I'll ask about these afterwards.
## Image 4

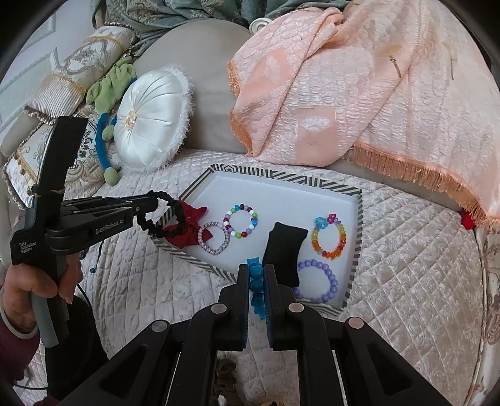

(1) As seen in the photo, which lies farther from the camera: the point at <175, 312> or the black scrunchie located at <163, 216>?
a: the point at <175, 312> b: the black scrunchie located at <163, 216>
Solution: b
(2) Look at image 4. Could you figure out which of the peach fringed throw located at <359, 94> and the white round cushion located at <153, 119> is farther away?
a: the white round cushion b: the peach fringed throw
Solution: a
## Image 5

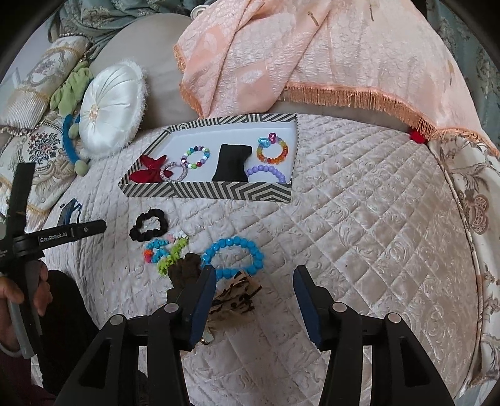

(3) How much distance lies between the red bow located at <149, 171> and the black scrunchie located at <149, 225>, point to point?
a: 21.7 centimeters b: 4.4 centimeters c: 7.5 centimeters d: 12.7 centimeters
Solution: d
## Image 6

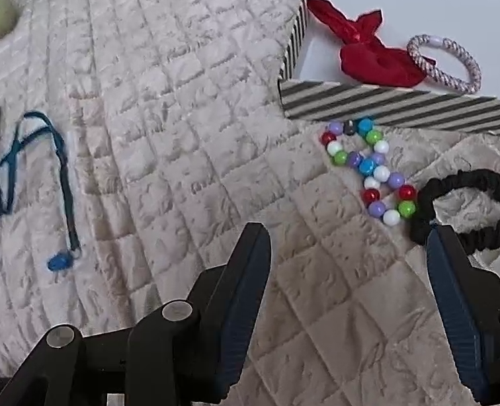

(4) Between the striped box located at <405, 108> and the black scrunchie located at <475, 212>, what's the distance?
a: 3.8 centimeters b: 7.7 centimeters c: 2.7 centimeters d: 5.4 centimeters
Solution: b
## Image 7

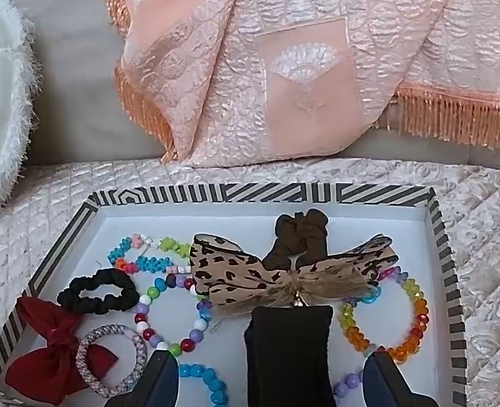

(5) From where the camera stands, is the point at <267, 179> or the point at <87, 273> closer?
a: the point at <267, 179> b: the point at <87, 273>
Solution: b
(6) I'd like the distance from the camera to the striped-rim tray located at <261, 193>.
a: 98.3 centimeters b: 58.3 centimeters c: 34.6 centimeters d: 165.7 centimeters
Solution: c
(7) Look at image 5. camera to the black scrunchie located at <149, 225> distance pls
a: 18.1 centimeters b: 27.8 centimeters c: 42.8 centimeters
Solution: b
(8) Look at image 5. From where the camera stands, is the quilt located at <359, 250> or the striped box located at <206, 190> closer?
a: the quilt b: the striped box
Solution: a
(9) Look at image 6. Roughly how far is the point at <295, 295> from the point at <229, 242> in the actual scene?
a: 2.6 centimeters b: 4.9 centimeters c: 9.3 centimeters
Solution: b
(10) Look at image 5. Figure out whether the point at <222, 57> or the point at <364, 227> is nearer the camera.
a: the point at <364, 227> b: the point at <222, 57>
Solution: a
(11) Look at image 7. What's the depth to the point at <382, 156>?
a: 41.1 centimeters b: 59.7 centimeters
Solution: a
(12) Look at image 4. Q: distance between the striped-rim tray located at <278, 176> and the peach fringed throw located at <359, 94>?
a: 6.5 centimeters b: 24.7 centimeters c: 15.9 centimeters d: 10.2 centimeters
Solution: b
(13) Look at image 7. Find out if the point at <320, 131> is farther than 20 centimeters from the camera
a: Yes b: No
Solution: a
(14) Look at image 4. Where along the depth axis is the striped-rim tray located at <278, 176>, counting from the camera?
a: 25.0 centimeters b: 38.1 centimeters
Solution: b
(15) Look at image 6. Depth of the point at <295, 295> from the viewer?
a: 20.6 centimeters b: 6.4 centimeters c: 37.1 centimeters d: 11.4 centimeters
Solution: a
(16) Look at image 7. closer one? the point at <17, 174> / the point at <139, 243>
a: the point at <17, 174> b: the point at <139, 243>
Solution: b
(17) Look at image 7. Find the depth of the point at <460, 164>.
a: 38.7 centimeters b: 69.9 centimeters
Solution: a
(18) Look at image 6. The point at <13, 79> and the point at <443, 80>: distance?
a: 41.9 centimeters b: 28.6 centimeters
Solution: a
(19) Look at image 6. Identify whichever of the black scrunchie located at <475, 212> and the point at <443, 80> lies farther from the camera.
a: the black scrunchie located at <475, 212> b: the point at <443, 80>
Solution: b
